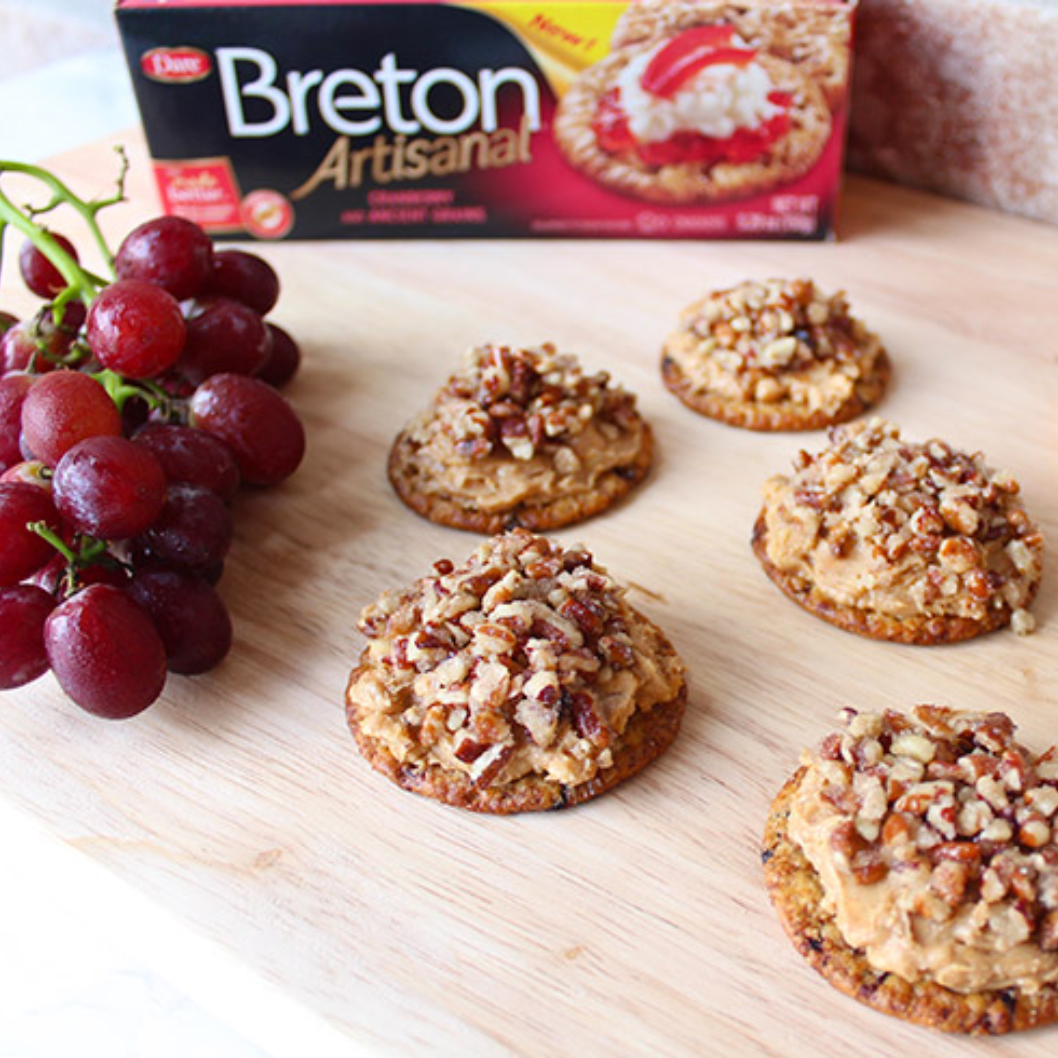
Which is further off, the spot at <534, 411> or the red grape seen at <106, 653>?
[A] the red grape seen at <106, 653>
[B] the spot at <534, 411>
[B]
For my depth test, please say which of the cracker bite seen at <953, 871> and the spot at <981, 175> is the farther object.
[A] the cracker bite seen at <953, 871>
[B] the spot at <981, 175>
[B]
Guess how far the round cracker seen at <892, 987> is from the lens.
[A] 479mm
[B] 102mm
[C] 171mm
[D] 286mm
[D]
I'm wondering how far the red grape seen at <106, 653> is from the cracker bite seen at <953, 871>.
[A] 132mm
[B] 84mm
[A]
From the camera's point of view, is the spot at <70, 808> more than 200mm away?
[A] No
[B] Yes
[B]
